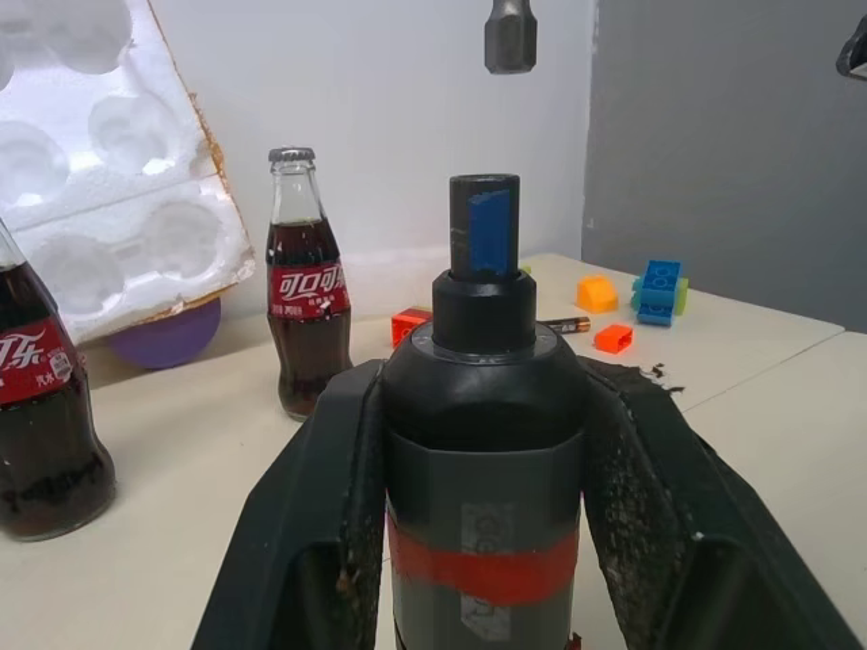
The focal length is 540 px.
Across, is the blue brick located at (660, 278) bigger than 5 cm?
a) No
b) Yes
a

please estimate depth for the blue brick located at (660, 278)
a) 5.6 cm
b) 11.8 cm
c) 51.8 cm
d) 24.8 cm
c

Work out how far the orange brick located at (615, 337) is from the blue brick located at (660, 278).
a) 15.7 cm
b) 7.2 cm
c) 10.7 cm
c

